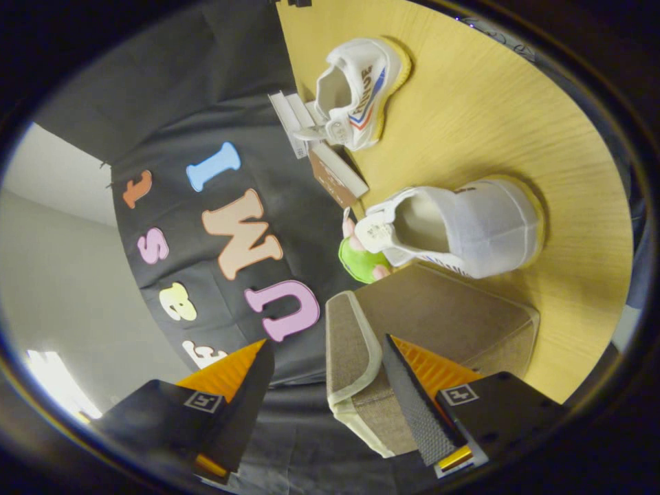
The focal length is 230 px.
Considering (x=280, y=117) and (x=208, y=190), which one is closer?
(x=280, y=117)

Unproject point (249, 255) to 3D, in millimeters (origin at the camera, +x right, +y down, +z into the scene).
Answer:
(-376, 40, 1002)

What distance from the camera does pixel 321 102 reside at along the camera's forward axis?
0.680ft

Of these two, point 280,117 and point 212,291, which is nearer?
point 280,117

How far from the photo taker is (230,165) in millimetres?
952

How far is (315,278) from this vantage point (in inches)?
40.15

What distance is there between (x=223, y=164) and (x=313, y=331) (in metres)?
1.040

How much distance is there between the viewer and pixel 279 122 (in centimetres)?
90.1

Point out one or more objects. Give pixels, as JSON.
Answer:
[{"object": "wooden bench", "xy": [502, 117]}, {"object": "storage box", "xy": [432, 330]}]

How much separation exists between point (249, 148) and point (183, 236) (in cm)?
60.5

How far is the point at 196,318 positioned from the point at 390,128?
128.8 centimetres

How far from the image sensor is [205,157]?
0.947m

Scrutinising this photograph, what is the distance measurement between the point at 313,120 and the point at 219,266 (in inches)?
33.78

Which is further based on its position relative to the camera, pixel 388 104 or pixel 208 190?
pixel 208 190

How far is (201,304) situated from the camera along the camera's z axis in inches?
40.04

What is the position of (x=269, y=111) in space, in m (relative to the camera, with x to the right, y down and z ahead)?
(-0.293, -0.773, 0.891)

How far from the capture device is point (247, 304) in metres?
1.019

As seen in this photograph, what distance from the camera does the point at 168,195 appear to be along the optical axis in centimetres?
97.4
